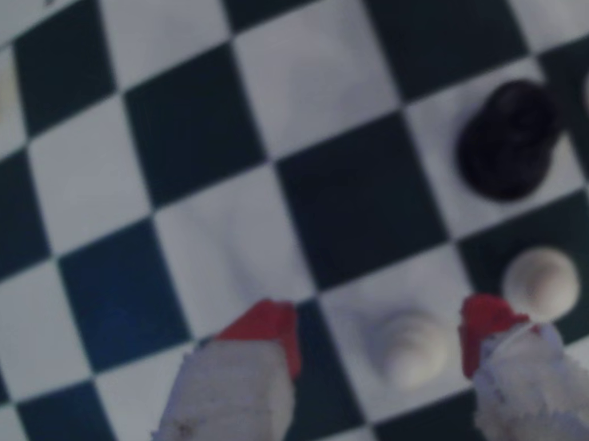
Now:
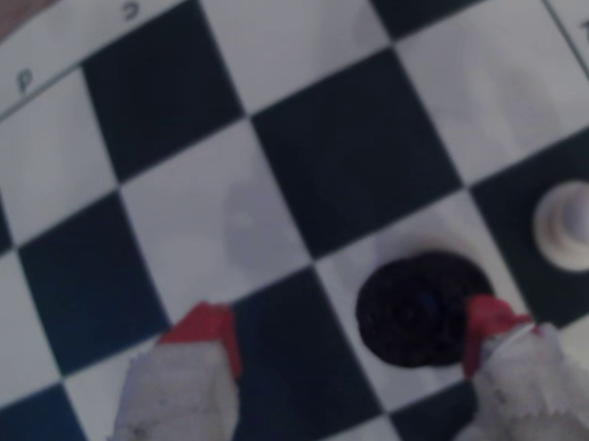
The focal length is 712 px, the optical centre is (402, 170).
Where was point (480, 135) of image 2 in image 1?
[548, 15]
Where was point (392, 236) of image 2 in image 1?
[473, 87]
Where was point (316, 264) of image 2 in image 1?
[409, 107]
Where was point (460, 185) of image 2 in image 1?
[530, 52]
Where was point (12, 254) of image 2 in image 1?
[117, 100]
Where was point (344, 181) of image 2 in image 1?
[436, 41]
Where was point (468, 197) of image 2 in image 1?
[536, 62]
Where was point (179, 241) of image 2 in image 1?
[288, 83]
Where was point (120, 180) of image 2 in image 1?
[237, 31]
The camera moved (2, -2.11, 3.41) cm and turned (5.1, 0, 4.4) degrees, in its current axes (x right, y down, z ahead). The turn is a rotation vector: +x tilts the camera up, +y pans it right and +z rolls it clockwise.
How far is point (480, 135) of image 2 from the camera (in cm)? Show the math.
Match in image 1: (548, 15)
Lens distortion: too large to triangulate
Depth ≈ 15.6 cm
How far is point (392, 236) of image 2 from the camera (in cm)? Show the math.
Match in image 1: (473, 87)
Lens distortion: small
With the camera's turn undone = (473, 87) rotated by (-5.1, 0, -4.4) degrees = (468, 146)
Disparity in y = 146 - 236 = -90 px
Pixels from centre = 146 - 170 = -24 px
Depth = (focal length * move down - pixels from centre * move ahead) / disparity = (712 * (-2.11) - (-24) * 3.41) / (-90) = (-1502.32 - (-81.84)) / (-90) = -1420.48 / (-90) = 15.8 cm
